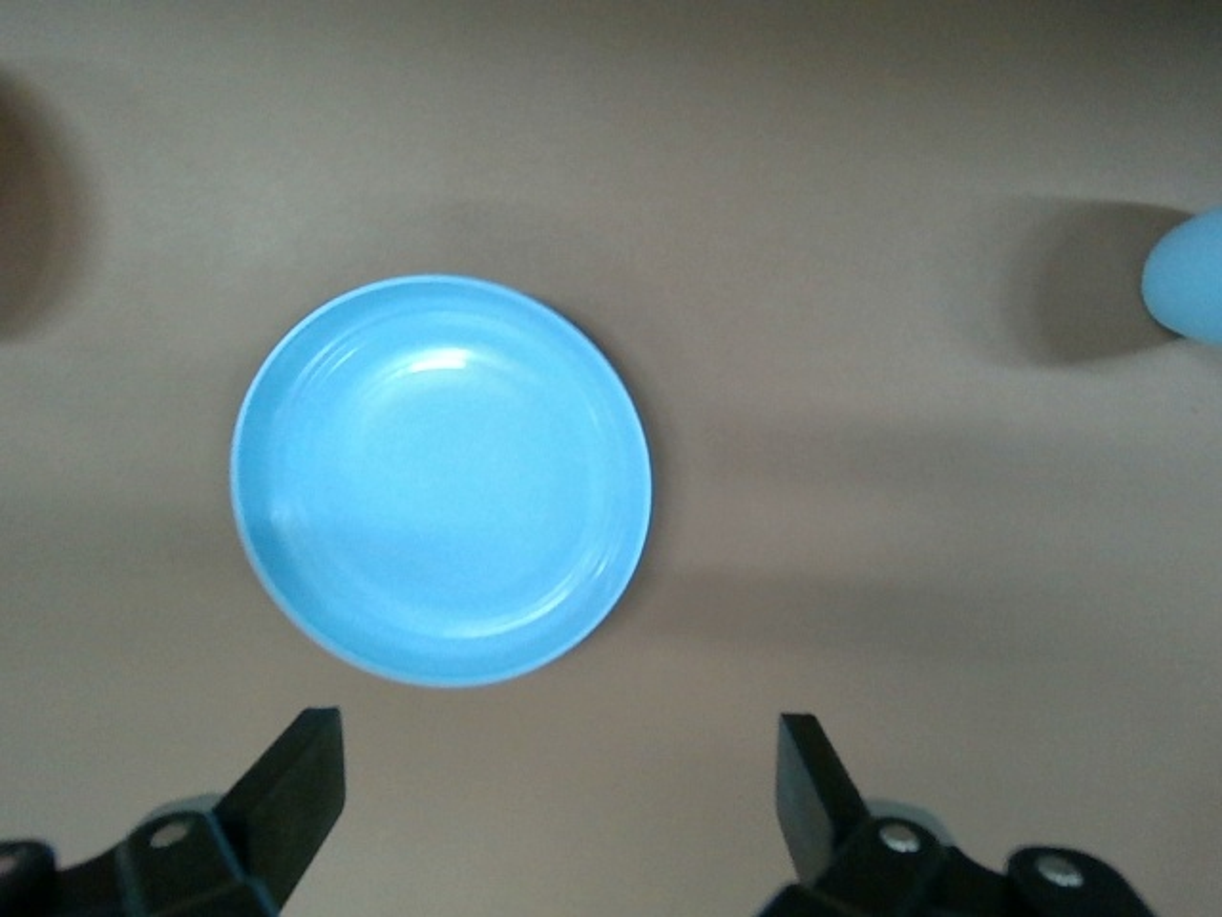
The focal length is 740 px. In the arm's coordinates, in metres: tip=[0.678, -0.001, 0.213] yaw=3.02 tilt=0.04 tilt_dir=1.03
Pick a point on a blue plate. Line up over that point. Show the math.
Blue plate: at (443, 478)
Spot straight below the gripper: (597, 517)
Offset right in the image ≈ -0.076 m
Offset up in the image ≈ 0.020 m
Image right, in the arm's axes = (cos(yaw), sin(yaw)) = (cos(3.02), sin(3.02)) = (-0.993, 0.121)
Image up, in the arm's axes = (-sin(yaw), cos(yaw)) = (-0.121, -0.993)
Move = offset right × image right + offset up × image up = -0.076 × (-0.993, 0.121) + 0.020 × (-0.121, -0.993) = (0.073, -0.029) m
New position = tip + move = (0.678, -0.001) + (0.073, -0.029) = (0.751, -0.030) m
Length of the move = √(0.073² + (-0.029)²) = 0.079 m
Lined up already (within 0.02 m)? 0.079 ≥ 0.02, so no
